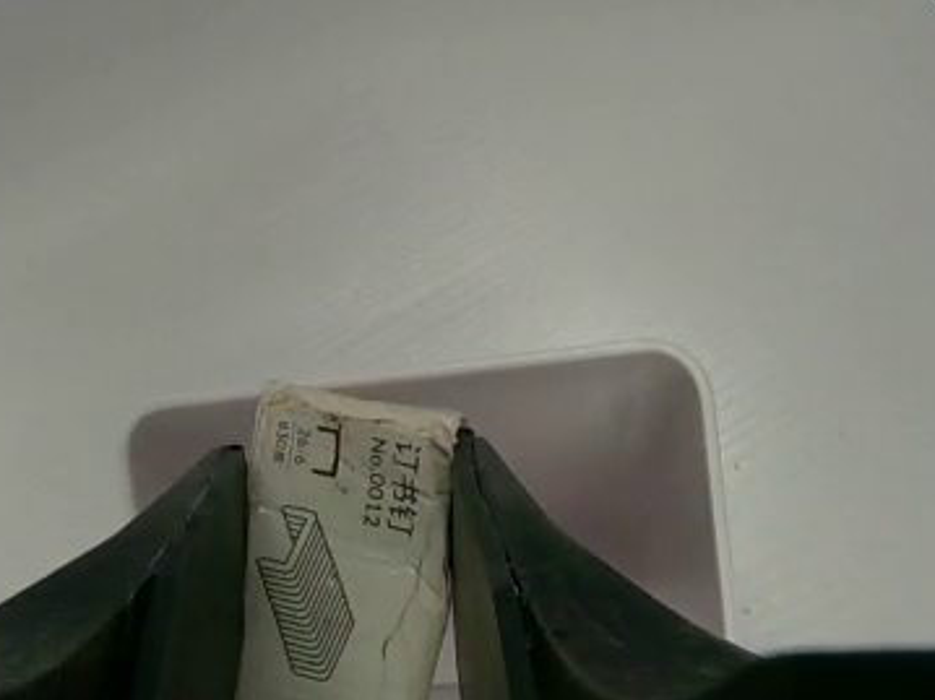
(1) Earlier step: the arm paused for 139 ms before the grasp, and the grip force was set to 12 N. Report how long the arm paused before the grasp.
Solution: 139 ms
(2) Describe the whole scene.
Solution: Two dark gripper fingers reach in from the bottom and hold a creased white staple box printed with Chinese text, "No.0012" and a drawing of staples. Behind it is a pale, round-cornered rectangular recess or container, surrounded by a plain white surface. The lighting is dim and nothing else stands out.
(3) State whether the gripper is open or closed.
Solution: It is closed around an object, with its fingers held apart by it.
(4) what's the side-to-side gap from the fingers to the white boxy container at pixel 652,461
In cm, please. A rough figure will do. Tell me briefly.
Solution: 5 cm right, more or less.
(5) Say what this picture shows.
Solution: A gripper with dark fingers holds a worn white box of staples, with a pale rectangular recess or container and a white surface behind it.
